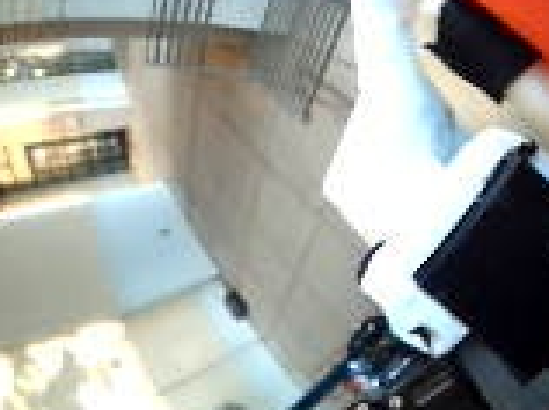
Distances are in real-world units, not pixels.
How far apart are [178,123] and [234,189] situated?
1448 millimetres

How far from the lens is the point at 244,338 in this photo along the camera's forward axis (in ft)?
9.85

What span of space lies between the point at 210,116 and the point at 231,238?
1.23 m

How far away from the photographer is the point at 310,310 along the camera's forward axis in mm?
2030

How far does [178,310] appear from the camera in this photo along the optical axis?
3061 mm

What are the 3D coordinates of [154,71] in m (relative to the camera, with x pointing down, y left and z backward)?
(-1.936, 1.921, -3.591)

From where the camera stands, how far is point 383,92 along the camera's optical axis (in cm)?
15.8

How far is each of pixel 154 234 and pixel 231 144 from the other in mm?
2159

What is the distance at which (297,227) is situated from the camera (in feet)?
6.02

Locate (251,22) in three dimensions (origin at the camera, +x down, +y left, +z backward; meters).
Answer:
(-0.878, 0.141, -1.101)

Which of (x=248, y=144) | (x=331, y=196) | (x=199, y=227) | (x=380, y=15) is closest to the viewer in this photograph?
(x=380, y=15)

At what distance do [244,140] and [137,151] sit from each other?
11.633 ft

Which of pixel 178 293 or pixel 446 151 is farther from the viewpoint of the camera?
pixel 178 293

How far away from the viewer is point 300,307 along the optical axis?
2.13m

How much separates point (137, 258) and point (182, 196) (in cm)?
104.2

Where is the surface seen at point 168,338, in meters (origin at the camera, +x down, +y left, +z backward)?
(1.518, 1.189, -2.819)

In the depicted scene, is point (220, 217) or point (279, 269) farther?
point (220, 217)

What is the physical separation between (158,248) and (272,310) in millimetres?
1865

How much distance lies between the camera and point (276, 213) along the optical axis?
6.509 ft

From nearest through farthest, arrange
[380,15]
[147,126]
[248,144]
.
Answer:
[380,15]
[248,144]
[147,126]

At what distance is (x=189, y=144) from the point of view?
3.03m

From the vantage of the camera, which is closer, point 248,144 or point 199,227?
point 248,144

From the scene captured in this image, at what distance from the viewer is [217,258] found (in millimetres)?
3303
